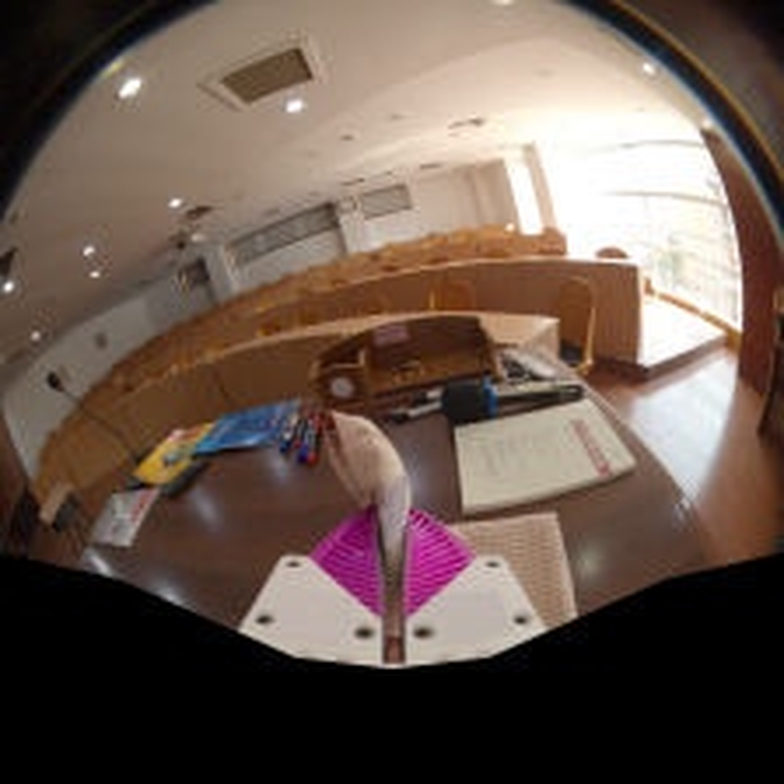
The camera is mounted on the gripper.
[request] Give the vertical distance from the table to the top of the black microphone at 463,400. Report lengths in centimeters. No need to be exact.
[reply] 6cm
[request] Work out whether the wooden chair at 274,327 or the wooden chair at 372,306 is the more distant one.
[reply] the wooden chair at 274,327
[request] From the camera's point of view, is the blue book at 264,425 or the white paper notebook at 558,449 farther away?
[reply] the blue book
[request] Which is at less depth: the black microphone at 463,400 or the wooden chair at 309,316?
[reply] the black microphone
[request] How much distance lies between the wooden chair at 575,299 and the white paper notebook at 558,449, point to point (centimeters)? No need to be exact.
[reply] 172cm
